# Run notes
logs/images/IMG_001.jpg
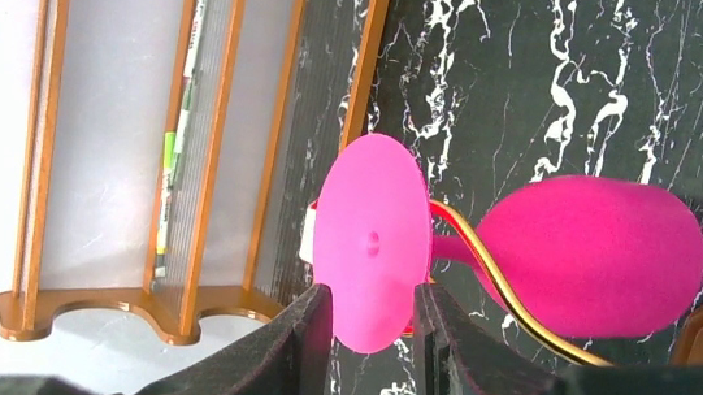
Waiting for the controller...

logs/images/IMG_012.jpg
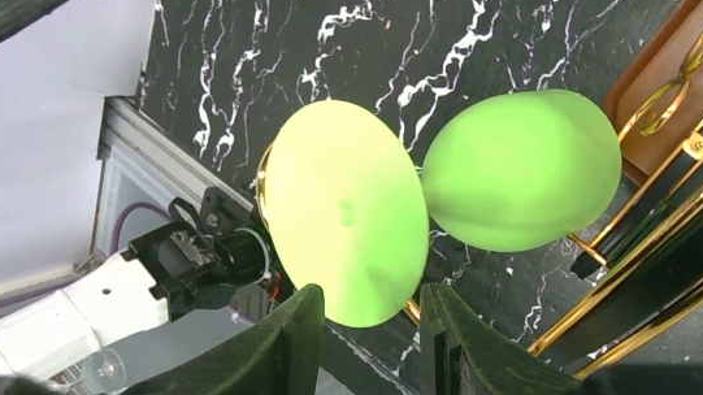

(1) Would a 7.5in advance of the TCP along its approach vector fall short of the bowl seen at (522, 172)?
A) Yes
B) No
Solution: B
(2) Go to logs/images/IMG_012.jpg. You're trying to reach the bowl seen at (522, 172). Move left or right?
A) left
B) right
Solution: B
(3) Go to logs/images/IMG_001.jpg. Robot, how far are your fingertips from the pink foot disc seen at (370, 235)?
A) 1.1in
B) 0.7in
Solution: A
